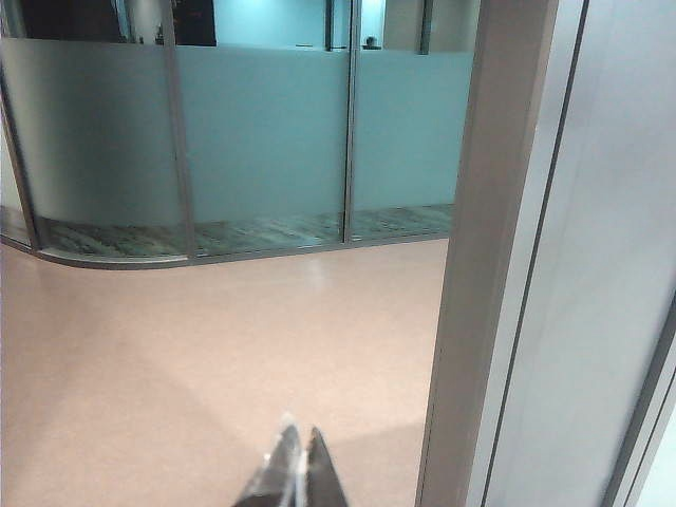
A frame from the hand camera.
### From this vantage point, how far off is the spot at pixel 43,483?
1.33 meters, roughly.

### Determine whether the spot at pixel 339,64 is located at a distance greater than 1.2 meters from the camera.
yep

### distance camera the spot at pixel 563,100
Approximately 0.36 meters.

